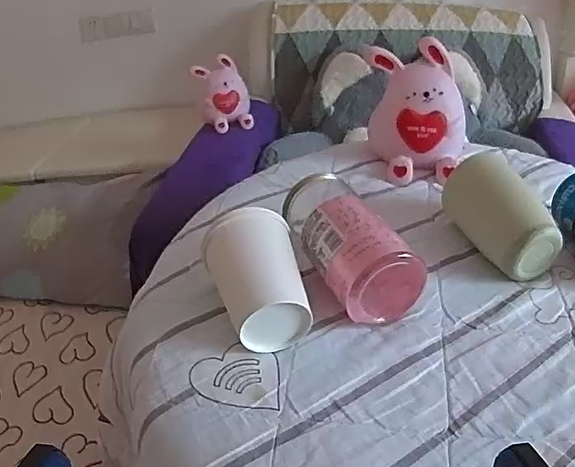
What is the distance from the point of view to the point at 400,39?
115.4cm

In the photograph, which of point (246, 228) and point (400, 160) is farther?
point (400, 160)

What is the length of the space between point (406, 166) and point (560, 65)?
3.329ft

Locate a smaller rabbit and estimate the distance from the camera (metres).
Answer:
[223,91], 1.068 metres

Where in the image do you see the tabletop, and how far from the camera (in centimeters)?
[455, 420], 30.0 centimeters

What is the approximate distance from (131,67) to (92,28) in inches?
7.48

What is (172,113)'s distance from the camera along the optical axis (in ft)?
5.039

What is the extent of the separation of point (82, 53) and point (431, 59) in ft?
4.375

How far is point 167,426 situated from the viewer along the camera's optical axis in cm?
31.6

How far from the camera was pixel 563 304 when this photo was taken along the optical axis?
14.94 inches

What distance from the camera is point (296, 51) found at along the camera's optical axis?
1.201m

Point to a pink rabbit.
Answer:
(420, 116)

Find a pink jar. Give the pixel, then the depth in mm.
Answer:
[356,256], 355 mm

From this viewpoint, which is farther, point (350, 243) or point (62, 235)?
point (62, 235)

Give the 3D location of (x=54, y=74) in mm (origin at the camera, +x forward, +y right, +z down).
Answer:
(1555, -787, -568)

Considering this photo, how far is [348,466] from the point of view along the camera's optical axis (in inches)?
10.96

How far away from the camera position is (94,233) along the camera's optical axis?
1.084m

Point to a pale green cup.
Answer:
[502, 227]

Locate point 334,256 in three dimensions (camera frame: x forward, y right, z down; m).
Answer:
(0.371, 0.035, 0.017)

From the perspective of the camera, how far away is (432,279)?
421mm

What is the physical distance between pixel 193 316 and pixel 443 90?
369mm

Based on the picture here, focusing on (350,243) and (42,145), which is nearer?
(350,243)

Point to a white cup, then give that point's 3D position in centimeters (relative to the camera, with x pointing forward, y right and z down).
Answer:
(259,279), at (34.8, -1.9, 3.1)
